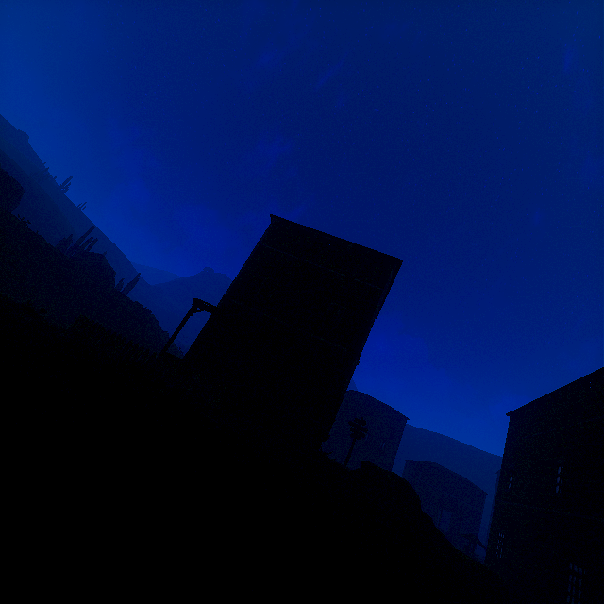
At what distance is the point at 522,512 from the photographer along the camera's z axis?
16.8 m

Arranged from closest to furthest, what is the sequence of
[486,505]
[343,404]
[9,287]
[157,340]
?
[9,287], [157,340], [343,404], [486,505]

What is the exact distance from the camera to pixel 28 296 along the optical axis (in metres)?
21.2

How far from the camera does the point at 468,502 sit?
37.7m

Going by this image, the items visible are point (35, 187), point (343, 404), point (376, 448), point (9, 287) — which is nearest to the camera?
point (9, 287)

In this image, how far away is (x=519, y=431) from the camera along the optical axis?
20609 millimetres

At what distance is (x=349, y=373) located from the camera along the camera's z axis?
14688 millimetres

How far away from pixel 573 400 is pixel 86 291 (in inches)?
1422

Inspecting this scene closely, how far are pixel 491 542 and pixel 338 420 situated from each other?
22350mm

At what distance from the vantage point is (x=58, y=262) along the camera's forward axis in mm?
26156

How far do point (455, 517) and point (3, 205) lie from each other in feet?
198

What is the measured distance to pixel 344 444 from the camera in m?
38.2

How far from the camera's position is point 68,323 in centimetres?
2323

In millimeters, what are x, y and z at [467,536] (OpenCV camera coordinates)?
(14499, 20530, 26438)

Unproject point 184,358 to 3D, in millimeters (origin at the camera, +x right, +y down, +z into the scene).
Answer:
(-5988, 2862, 15391)

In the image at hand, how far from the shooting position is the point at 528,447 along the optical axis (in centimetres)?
1852

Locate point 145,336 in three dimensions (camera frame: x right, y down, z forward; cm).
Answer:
(-1533, 338, 2964)

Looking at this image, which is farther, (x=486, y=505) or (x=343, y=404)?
(x=486, y=505)

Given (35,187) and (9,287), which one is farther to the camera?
(35,187)

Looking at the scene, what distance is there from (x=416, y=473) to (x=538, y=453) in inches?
1078

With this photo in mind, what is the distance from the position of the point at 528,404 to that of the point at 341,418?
23417 millimetres

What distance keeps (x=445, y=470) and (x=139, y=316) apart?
42673mm

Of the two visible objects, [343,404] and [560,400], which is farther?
[343,404]
